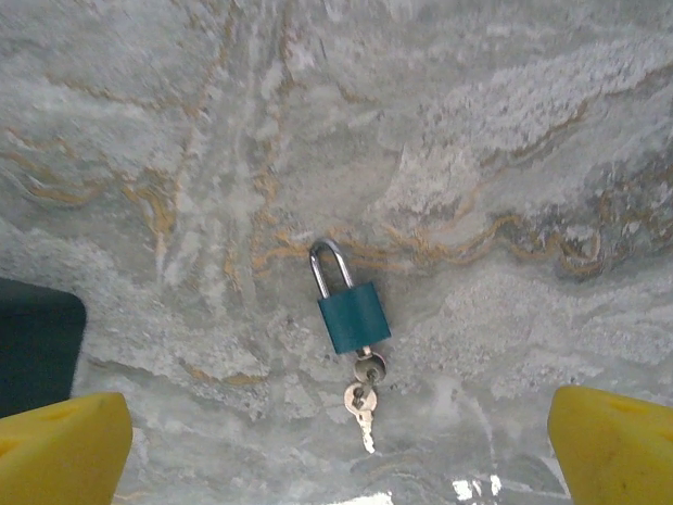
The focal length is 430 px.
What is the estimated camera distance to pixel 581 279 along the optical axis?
18.0 cm

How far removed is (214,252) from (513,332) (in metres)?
0.135

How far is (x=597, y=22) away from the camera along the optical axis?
183 mm

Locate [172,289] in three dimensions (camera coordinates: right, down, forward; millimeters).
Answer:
(-73, 16, 188)

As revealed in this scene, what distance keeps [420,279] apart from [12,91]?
0.674 ft

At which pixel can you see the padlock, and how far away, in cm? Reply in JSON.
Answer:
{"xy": [354, 317], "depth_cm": 17.5}

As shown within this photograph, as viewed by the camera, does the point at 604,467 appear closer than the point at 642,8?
Yes

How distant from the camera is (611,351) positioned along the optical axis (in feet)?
0.582

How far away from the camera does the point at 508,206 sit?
0.183 meters

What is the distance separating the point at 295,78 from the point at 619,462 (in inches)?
6.92

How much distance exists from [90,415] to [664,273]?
0.211 metres

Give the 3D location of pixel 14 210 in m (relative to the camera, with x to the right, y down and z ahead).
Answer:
(-0.147, -0.019, 0.192)

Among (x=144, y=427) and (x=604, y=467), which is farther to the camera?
(x=144, y=427)

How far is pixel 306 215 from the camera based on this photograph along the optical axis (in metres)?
0.187

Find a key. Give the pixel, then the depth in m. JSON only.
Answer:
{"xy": [368, 366], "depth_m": 0.181}

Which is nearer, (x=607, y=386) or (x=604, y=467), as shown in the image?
(x=604, y=467)

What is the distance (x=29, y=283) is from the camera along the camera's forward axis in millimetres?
190

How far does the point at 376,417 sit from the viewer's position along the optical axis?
0.182 metres

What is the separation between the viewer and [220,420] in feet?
0.607
